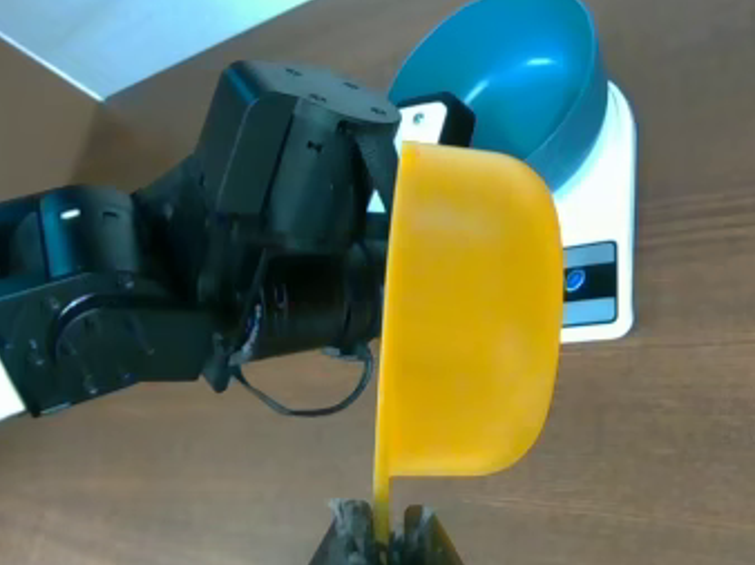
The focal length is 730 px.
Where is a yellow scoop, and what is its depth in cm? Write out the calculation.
Pixel: (474, 242)
Edges: (461, 475), (484, 152)
Span in pixels = √((484 - 461)² + (475 - 152)²) = 324 px
Physical span ≈ 4.9 cm
Depth = focal length × physical span / span in pixels = 730 × 4.9 / 324 = 11.0 cm
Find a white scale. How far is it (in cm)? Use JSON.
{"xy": [597, 193], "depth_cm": 49.2}
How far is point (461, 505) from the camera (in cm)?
47.7
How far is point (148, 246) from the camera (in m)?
0.283
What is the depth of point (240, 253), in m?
0.286
